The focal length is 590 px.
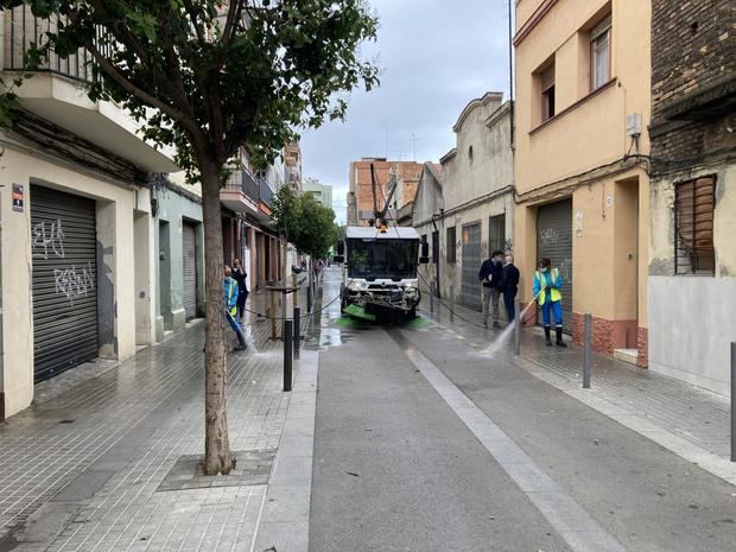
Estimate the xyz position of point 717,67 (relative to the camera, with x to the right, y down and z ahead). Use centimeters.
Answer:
(430, -257, 720)

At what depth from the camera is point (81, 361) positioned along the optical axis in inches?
361

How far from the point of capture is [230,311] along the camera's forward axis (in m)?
10.6

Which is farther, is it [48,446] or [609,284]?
[609,284]

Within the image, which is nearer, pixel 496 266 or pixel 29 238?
pixel 29 238

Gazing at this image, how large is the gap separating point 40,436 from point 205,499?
8.42 feet

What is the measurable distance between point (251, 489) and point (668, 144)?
7295 mm

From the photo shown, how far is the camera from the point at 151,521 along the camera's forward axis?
12.7ft

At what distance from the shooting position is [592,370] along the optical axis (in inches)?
347

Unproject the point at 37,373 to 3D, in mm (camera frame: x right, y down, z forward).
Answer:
(-4348, 1280, 7707)

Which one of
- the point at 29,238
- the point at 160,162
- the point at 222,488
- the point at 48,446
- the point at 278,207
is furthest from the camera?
the point at 278,207

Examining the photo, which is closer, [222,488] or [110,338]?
[222,488]

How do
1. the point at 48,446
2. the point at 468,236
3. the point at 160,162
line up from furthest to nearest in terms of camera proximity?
the point at 468,236 > the point at 160,162 > the point at 48,446

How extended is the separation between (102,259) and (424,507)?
764cm

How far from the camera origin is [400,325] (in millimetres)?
15117

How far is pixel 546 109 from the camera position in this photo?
1387 cm

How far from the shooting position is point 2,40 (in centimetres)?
632

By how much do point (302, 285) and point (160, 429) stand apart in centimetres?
2998

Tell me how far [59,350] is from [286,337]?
3534mm

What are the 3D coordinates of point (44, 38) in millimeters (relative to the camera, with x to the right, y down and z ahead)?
(-3728, -2736, 6754)

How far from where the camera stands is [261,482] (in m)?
4.52

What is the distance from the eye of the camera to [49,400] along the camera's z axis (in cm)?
716

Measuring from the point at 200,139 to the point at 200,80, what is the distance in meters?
0.49
